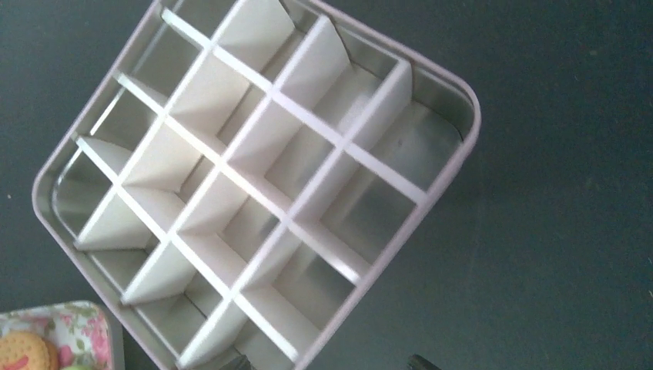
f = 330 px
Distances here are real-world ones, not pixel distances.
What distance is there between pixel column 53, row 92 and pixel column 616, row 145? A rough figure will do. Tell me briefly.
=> About 39 cm apart.
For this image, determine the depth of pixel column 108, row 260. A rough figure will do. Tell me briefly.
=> 19 cm from the camera.
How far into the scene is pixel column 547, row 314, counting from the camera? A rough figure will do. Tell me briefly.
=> The camera is 16 cm from pixel column 547, row 314.
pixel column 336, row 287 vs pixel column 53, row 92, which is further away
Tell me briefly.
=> That would be pixel column 53, row 92.
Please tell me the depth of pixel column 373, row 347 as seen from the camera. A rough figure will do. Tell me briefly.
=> Depth: 18 cm.
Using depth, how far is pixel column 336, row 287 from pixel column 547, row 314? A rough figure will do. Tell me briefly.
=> The distance is about 11 cm.
